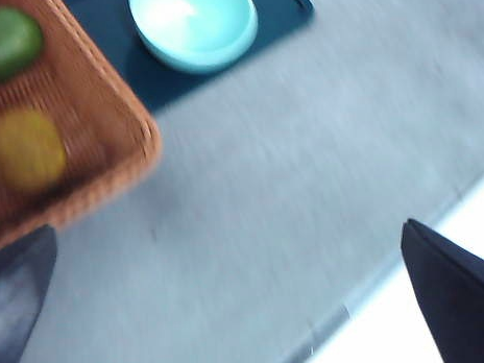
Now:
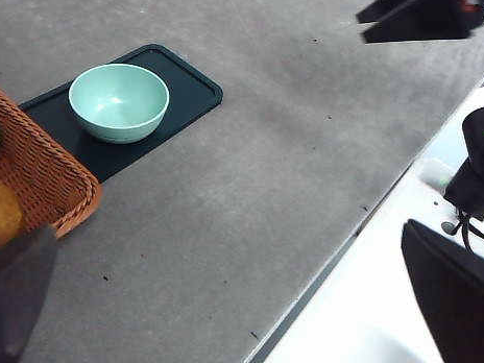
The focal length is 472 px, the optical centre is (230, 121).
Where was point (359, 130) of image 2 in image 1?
[469, 88]
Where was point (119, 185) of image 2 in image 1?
[178, 119]
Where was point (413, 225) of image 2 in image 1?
on the gripper
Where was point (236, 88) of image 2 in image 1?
[330, 6]
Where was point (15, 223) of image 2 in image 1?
[56, 166]
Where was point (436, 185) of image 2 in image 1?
out of view
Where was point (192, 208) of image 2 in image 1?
[259, 163]
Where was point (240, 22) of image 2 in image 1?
out of view
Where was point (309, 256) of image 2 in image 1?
[385, 244]
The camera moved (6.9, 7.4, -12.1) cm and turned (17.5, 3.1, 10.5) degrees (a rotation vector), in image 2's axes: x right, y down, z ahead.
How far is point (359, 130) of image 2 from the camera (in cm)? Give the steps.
Same point in image 1: (469, 88)
Lens distortion: small
Corrected for the turn = (469, 88) rotated by (-17.5, -3.1, -10.5) degrees = (444, 192)
Shift in x = 444 - 359 = 85 px
Pixels from centre = 444 - 230 = 214 px
Depth = (focal length * move right - pixels from centre * move ahead) / shift = (472 * 6.9 - 214 * (-12.1)) / 85 = (3256.8 - (-2589.4)) / 85 = 5846.2 / 85 = 68.8 cm
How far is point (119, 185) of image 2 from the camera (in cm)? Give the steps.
Same point in image 1: (178, 119)
Lens distortion: small
Corrected for the turn = (178, 119) rotated by (-17.5, -3.1, -10.5) degrees = (163, 280)
Shift in y = 280 - 185 = 95 px
Pixels from centre = 280 - 121 = 159 px
Depth = (focal length * move down - pixels from centre * move ahead) / shift = (472 * 7.4 - 159 * (-12.1)) / 95 = (3492.8 - (-1923.9)) / 95 = 5416.7 / 95 = 57.0 cm
